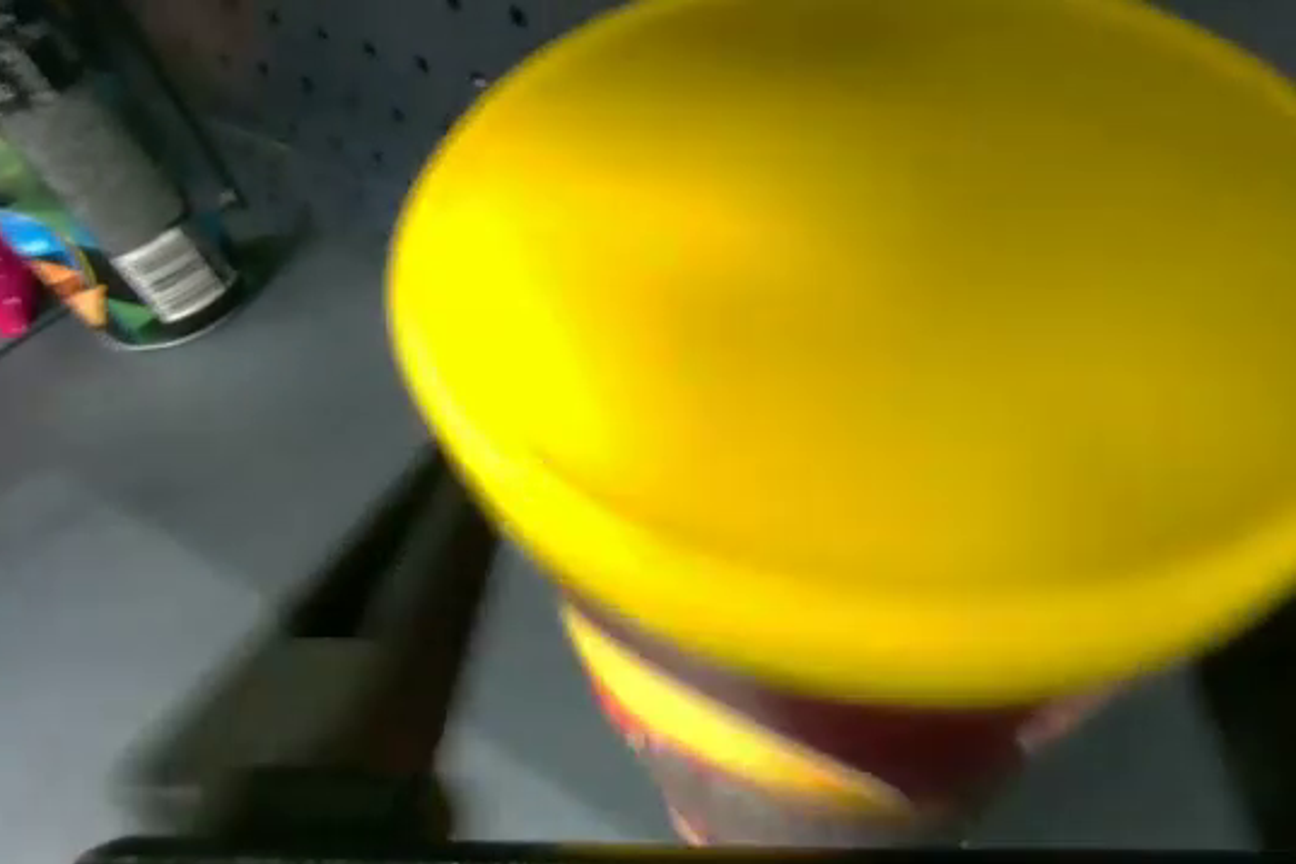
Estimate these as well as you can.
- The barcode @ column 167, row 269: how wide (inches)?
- 1.1 inches.
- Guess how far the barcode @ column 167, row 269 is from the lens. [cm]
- 31.7 centimeters.
